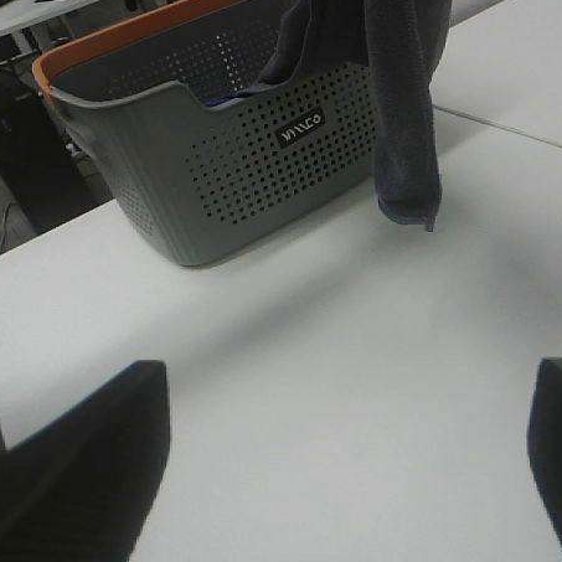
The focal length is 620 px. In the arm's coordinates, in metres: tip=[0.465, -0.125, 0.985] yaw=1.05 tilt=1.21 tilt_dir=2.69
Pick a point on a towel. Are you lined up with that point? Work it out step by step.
Towel: at (405, 78)
Where the gripper would land, going straight down: below the picture
Offset right in the picture ~ 0.024 m
Offset up in the picture ~ 0.241 m
Picture right, in the arm's axes = (cos(yaw), sin(yaw)) = (cos(1.05), sin(1.05)) = (0.498, 0.867)
Picture up, in the arm's axes = (-sin(yaw), cos(yaw)) = (-0.867, 0.498)
Move = offset right * picture right + offset up * picture up = 0.024 * (0.498, 0.867) + 0.241 * (-0.867, 0.498) = (-0.197, 0.141) m
New position = tip + move = (0.465, -0.125) + (-0.197, 0.141) = (0.268, 0.016) m
Length of the move = sqrt((-0.197)**2 + 0.141**2) = 0.242 m
Lined up (within 0.02 m)? 0.242 >= 0.02, so no
